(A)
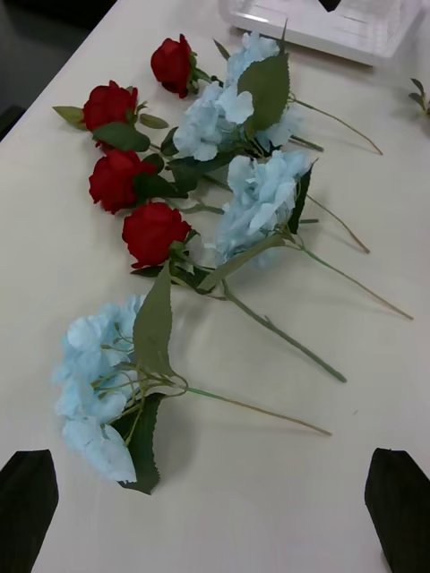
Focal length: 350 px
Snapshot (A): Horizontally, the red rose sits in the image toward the left.
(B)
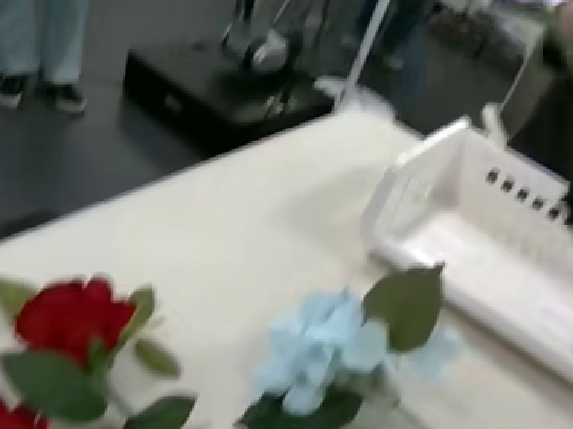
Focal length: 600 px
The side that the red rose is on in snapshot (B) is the left.
